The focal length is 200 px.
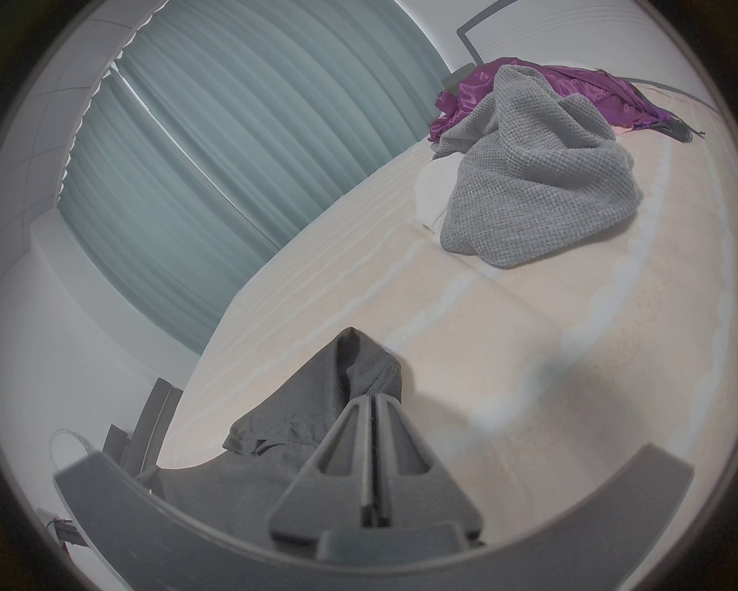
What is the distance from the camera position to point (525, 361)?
7.9cm

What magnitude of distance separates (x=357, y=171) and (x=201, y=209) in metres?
1.11

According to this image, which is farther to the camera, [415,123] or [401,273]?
[415,123]

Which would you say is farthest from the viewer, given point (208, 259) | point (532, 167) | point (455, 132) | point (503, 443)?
point (208, 259)

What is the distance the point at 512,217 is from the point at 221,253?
1.67 metres

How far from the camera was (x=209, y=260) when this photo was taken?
1261 millimetres

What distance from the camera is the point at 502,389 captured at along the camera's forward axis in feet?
0.26

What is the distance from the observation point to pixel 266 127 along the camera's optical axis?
0.88m

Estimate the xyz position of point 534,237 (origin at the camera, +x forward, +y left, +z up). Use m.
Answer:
(0.098, -0.102, 0.036)

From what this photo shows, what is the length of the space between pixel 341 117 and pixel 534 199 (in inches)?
52.09

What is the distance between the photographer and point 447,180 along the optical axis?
0.19 metres

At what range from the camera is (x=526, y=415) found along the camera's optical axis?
0.213 ft

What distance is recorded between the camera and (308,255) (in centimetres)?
48.7

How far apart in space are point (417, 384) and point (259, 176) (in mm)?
1411

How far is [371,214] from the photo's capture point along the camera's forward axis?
0.38m

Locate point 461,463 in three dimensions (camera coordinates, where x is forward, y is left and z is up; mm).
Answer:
(68, -41, -76)

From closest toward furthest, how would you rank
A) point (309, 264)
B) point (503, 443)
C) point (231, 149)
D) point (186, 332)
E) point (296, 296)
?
1. point (503, 443)
2. point (296, 296)
3. point (309, 264)
4. point (231, 149)
5. point (186, 332)

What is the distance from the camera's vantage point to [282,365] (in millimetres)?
210

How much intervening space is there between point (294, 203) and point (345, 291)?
1.19 m

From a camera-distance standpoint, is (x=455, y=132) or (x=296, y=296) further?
(x=296, y=296)

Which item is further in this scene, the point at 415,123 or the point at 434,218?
the point at 415,123

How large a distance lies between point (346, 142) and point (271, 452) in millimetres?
1378

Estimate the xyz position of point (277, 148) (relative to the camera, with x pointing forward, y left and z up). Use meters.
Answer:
(0.963, 0.552, 0.884)
